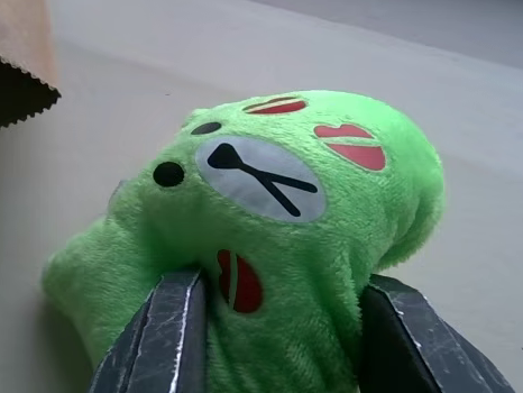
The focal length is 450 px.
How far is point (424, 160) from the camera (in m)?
0.10
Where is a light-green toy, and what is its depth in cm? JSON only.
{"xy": [299, 192], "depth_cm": 8.4}
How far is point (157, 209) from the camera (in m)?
0.10
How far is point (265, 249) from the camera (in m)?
0.08
